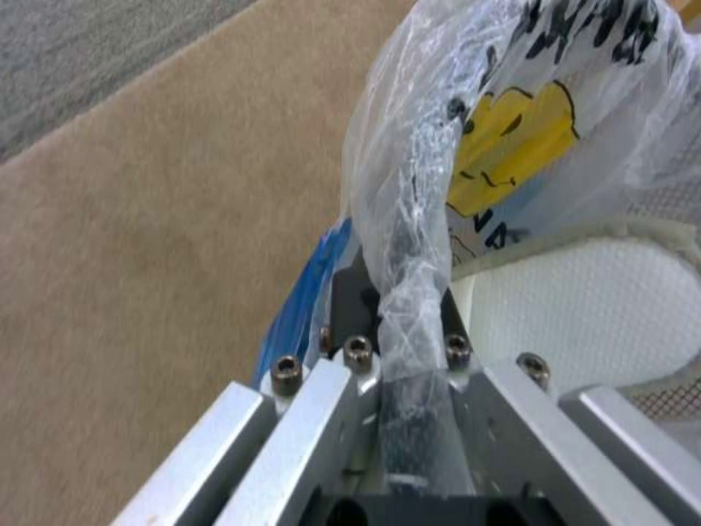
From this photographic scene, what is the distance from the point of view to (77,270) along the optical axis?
364mm

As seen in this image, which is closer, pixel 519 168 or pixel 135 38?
pixel 519 168

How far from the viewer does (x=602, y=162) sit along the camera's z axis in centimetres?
17.0

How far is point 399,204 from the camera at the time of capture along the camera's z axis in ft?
0.35

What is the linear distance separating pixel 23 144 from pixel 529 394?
1.689ft

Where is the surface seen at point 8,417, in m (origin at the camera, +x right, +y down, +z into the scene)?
(-0.308, 0.102, 0.312)

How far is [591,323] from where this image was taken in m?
0.19

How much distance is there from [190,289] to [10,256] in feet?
0.55

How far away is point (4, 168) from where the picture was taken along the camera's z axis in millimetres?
365

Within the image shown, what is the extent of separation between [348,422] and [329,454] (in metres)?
0.01

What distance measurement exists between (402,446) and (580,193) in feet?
0.50

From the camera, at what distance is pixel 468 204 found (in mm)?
197

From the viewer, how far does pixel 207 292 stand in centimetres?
40.6

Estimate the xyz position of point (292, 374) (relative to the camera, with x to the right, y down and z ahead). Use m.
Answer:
(-0.016, 0.022, 0.095)

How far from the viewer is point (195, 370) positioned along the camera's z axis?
0.38 metres

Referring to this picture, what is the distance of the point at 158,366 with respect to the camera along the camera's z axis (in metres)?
0.37

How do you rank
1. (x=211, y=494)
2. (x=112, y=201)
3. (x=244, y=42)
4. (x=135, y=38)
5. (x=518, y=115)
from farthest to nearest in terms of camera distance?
(x=244, y=42) → (x=135, y=38) → (x=112, y=201) → (x=518, y=115) → (x=211, y=494)

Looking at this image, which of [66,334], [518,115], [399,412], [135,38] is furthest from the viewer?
[135,38]

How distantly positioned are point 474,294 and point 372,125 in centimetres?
12.3

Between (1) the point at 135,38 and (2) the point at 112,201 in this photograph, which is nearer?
(2) the point at 112,201

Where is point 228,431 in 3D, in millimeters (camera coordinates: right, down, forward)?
(-26, 26, 74)

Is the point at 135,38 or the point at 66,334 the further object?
the point at 135,38

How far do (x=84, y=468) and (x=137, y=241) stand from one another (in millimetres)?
176
